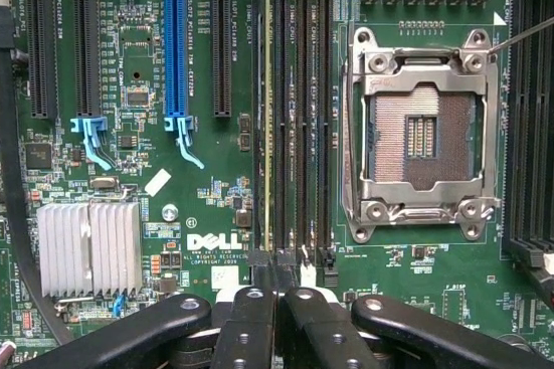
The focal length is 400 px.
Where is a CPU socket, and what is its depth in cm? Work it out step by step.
Location: (421, 105)
Opposite edges: (420, 48), (420, 223)
Apparent size = 223 - 48 = 175 px
True size ≈ 8.4 cm
Distance from the camera = focal length * true size / apparent size = 400 * 8.4 / 175 = 19.2 cm
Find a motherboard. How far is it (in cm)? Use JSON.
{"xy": [251, 71], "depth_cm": 18.9}
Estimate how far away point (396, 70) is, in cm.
18.9
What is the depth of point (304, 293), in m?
0.108
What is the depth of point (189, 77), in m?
0.188
